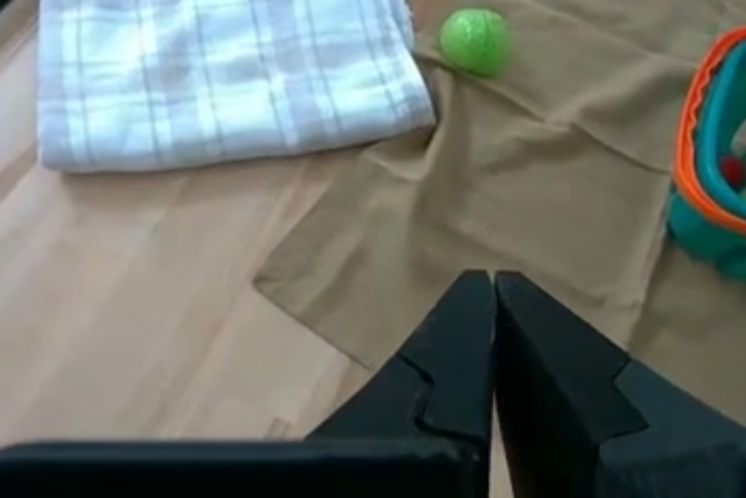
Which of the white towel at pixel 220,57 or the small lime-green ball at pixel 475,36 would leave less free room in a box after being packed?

The white towel.

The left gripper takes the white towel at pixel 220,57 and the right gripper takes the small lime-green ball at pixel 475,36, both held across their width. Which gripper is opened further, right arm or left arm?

Left arm.

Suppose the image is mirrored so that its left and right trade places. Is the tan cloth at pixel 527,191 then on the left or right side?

Left.

